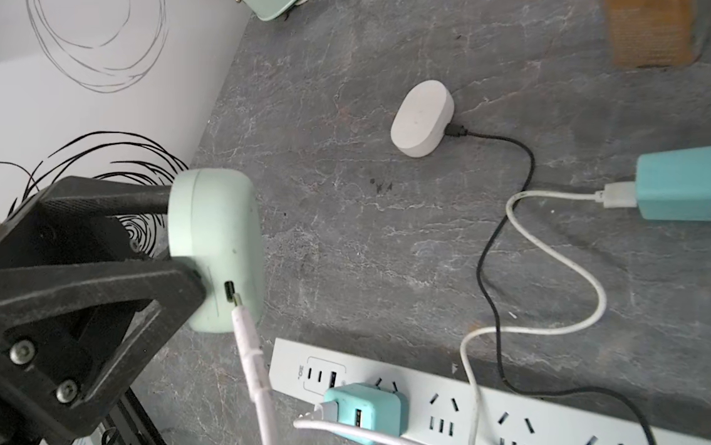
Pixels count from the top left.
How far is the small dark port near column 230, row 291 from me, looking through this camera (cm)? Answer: That's 14.1 cm.
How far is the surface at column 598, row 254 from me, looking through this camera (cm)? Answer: That's 29.8 cm.
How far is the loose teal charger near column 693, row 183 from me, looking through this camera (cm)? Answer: That's 24.3 cm.
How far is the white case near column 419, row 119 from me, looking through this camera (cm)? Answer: That's 38.9 cm.
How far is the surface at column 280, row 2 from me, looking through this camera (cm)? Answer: That's 58.9 cm.
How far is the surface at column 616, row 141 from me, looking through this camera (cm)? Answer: That's 30.8 cm.
